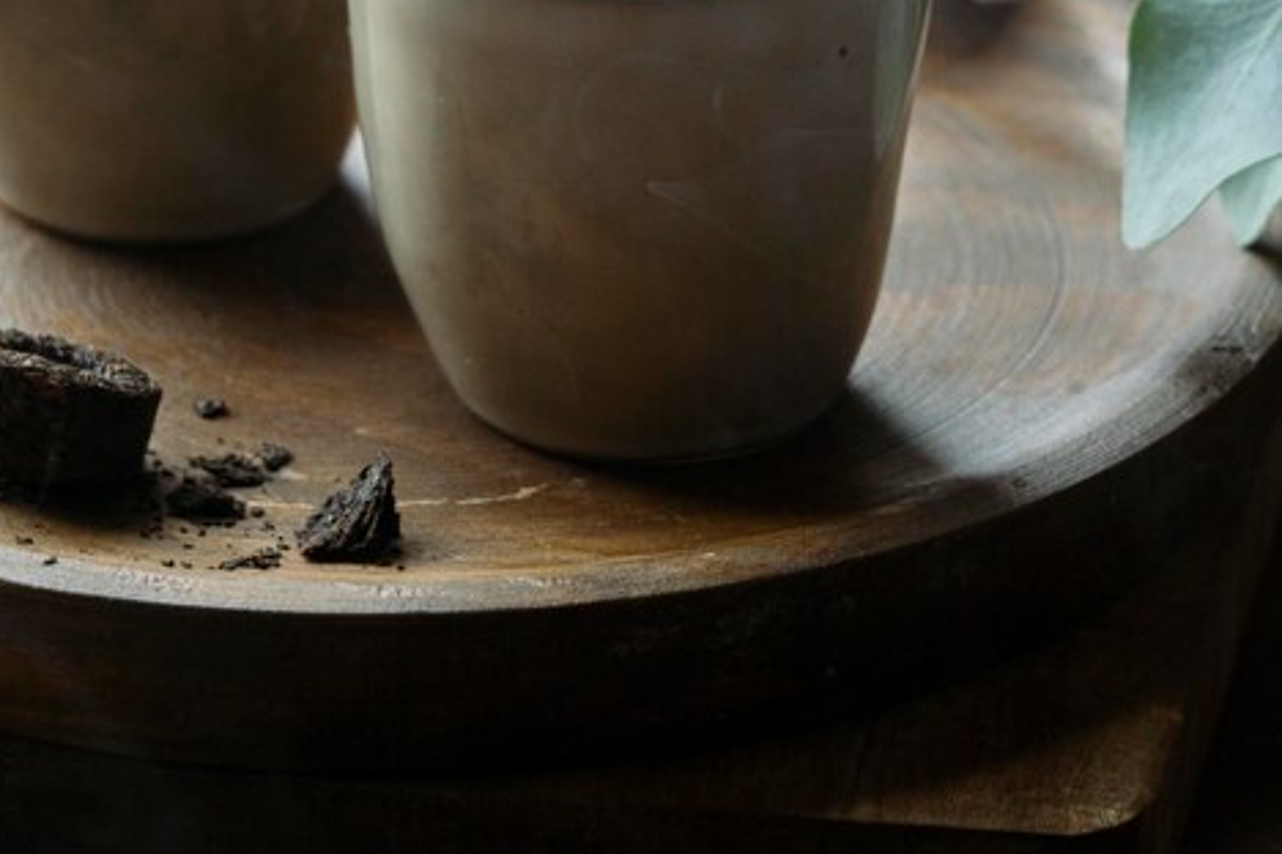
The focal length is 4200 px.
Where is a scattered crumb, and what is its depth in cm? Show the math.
Location: (354, 518)
Edges: (316, 559), (393, 463)
Apparent size = sqrt((393 - 316)**2 + (559 - 463)**2) = 123 px
Actual size ~ 1.5 cm
Depth = focal length * actual size / apparent size = 4200 * 1.5 / 123 = 51.2 cm
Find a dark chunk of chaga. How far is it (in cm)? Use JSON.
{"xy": [36, 406], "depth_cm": 53.1}
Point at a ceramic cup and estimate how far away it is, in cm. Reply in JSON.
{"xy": [639, 116], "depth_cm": 51.9}
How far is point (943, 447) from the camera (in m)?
0.545
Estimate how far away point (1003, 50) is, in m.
0.652
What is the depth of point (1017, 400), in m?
0.555
